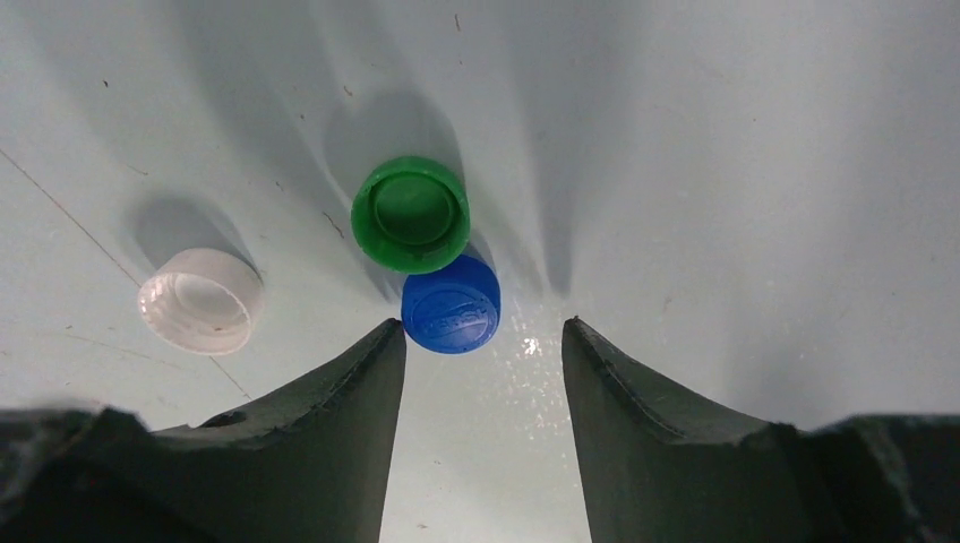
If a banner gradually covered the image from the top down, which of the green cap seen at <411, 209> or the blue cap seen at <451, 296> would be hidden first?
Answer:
the green cap
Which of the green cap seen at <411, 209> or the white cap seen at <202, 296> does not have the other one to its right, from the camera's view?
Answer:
the green cap
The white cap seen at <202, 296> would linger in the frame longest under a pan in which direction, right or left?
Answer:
left
